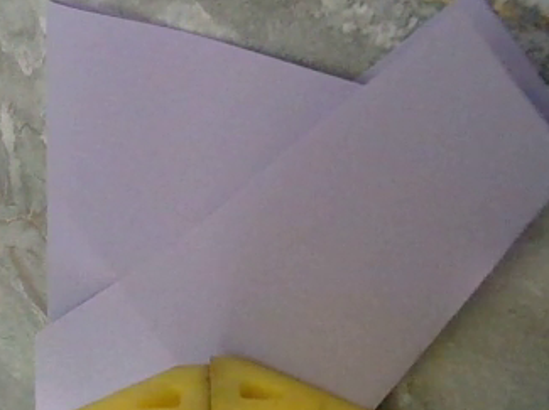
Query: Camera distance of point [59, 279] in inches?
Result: 4.8
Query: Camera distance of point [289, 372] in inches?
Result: 3.4
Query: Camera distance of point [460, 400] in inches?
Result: 2.9
